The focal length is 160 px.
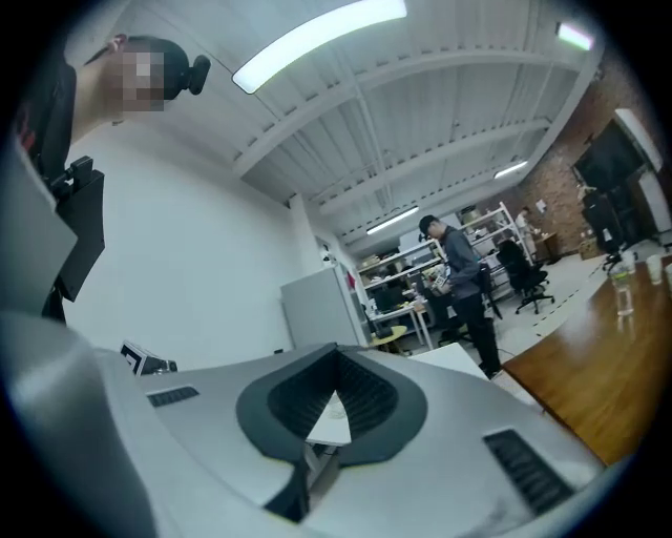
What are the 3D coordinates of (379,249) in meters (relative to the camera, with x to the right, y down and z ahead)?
(1.300, -0.465, 4.550)

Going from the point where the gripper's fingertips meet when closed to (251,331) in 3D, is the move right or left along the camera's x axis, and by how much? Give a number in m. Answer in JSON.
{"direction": "left", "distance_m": 0.590}

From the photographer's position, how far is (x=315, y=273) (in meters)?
1.246

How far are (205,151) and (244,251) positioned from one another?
1178mm

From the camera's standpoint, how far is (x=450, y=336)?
6.984 ft

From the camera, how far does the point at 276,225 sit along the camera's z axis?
183.3cm

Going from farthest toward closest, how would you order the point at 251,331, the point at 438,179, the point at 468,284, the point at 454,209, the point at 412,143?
the point at 454,209 > the point at 438,179 > the point at 412,143 > the point at 468,284 > the point at 251,331

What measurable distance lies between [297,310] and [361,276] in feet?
9.495

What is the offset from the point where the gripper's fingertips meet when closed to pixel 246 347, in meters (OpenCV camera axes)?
(-0.591, 0.498, 0.807)

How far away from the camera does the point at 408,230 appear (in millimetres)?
3966

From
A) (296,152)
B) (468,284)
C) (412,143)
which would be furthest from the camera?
(412,143)

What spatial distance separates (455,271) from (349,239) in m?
3.169

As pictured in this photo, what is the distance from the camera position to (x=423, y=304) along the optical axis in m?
2.264

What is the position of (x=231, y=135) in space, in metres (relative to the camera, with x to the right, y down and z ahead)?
(-1.046, -1.314, 1.153)

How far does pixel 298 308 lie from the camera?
123.0 centimetres

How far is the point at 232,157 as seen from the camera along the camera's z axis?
138.7 centimetres

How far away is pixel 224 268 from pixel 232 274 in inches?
3.08

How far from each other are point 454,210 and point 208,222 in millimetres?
4421

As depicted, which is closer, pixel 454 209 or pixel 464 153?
pixel 464 153

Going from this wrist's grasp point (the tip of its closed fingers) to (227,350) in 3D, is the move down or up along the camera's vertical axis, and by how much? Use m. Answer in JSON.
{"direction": "down", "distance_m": 0.469}

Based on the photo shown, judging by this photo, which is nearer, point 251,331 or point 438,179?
point 251,331

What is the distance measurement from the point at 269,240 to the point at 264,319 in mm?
851

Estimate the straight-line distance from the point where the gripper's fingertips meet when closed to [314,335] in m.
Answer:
1.168

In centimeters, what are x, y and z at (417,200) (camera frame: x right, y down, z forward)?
(194.4, -154.6, 336.3)

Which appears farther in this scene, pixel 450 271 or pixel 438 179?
pixel 438 179

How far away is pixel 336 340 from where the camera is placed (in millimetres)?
1107

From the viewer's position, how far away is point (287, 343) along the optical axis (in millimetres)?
1236
